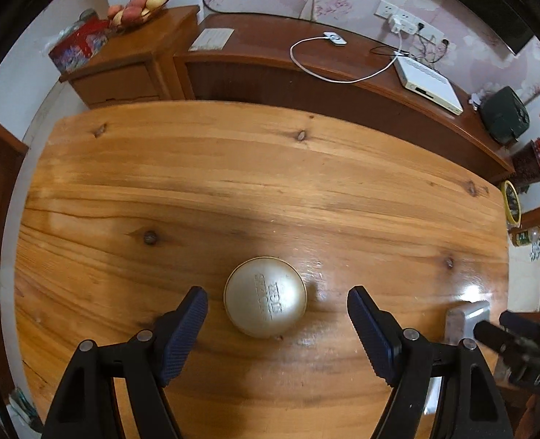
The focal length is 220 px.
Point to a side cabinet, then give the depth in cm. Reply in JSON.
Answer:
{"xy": [129, 67], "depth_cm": 46.5}

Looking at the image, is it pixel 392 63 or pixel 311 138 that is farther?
pixel 392 63

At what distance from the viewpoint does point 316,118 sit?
0.179 m

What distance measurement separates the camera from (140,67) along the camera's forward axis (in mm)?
474

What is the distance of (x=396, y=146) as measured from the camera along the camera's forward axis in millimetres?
182

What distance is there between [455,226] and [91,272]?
1.094 ft

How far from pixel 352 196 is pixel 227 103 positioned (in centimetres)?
13.2

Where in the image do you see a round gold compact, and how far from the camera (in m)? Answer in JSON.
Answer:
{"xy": [265, 297], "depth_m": 0.126}

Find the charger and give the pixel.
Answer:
[466,315]

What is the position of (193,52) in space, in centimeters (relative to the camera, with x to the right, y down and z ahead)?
(-25.6, -55.5, 55.7)

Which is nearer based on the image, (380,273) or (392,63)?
(380,273)

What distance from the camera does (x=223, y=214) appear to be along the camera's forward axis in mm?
152

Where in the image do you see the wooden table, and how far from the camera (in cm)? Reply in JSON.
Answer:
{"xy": [238, 177], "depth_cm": 15.9}

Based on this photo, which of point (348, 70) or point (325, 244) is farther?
point (348, 70)

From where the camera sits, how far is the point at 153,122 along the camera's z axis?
0.166 m

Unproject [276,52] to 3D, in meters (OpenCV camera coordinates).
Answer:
(0.016, -0.539, 0.574)

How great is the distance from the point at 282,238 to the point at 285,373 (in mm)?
96

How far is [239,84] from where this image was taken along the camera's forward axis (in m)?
0.707

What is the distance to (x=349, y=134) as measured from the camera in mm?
178

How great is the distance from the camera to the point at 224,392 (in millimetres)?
121

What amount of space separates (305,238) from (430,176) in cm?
14.9
